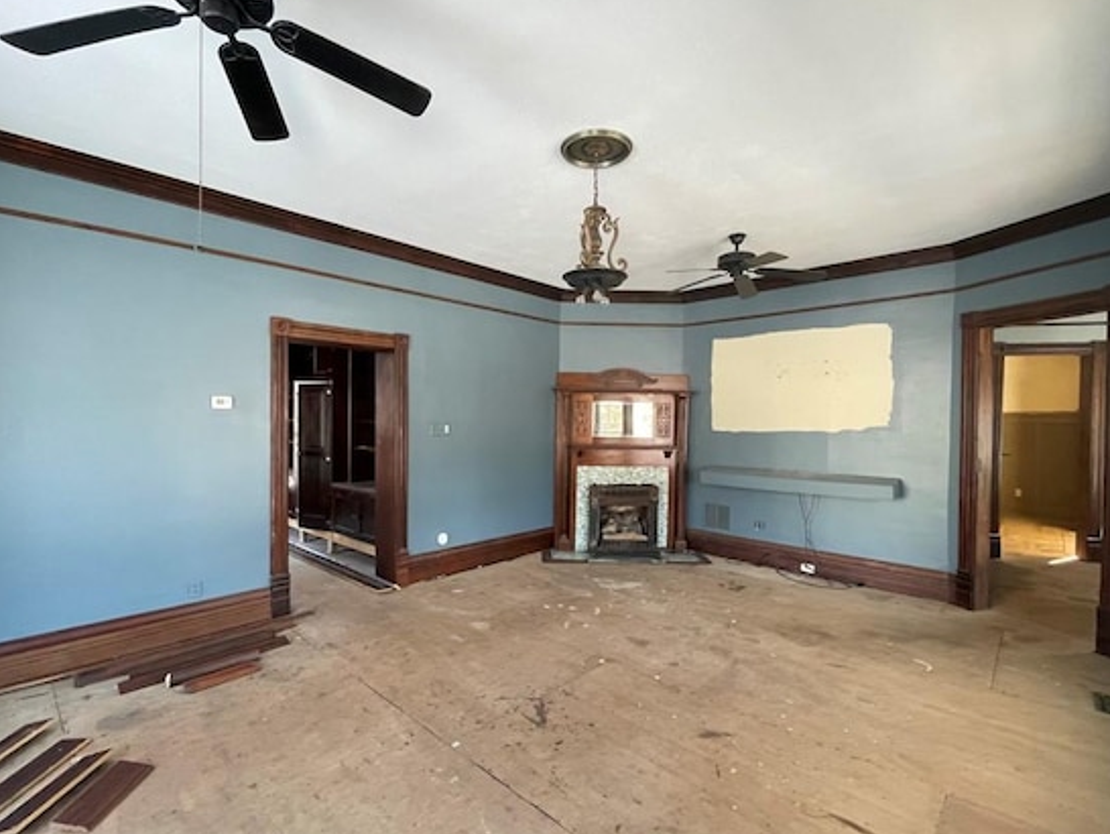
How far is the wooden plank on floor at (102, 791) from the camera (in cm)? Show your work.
Edge pixels: (65, 830), (137, 761)
Physical size ≈ 38.0 cm
Size in pixels = √((137 - 65)² + (830 - 761)²) = 100 px
Focal length ≈ 530 px
Depth = focal length · physical size / size in pixels = 530 · 38.0 / 100 = 201.4 cm
